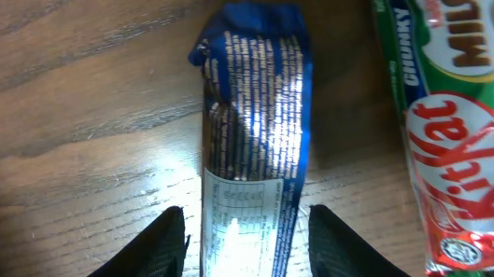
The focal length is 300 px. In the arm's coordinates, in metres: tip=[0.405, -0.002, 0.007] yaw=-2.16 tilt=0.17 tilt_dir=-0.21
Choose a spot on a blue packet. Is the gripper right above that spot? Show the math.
Blue packet: at (251, 51)
Going straight down, the gripper lands at: (243, 230)
Gap right in the image ≈ 0.002 m
Gap up in the image ≈ 0.054 m
Image right, in the arm's axes = (cos(yaw), sin(yaw)) = (cos(-2.16), sin(-2.16)) = (-0.556, -0.831)
Image up, in the arm's axes = (-sin(yaw), cos(yaw)) = (0.831, -0.556)
Move = gap right · image right + gap up · image up = 0.002 · (-0.556, -0.831) + 0.054 · (0.831, -0.556) = (0.044, -0.032) m
Target = tip + move = (0.405, -0.002) + (0.044, -0.032) = (0.449, -0.034) m
Distance to move = √(0.044² + (-0.032)²) = 0.054 m
Lined up (within 0.02 m)? 0.054 ≥ 0.02, so no
